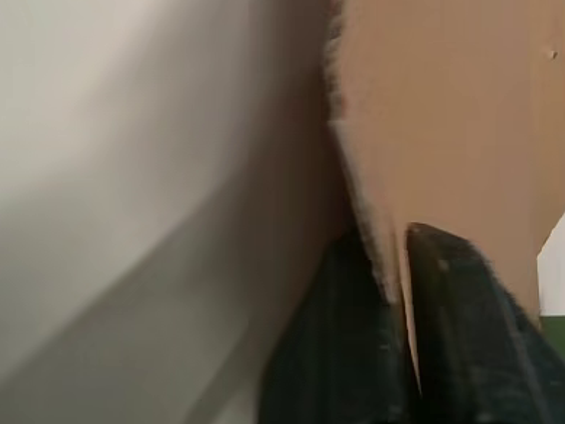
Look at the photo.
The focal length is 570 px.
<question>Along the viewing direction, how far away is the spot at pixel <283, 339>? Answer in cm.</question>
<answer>~6.6 centimetres</answer>
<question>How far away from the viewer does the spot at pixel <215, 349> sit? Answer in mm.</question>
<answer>~85 millimetres</answer>
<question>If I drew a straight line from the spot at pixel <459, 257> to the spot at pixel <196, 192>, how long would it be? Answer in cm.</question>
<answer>~3.8 centimetres</answer>
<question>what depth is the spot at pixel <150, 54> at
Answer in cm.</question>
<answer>~7.6 centimetres</answer>
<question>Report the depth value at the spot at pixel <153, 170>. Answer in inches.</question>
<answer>~3.0 inches</answer>
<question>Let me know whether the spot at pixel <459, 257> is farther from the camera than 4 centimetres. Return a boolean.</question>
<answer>true</answer>
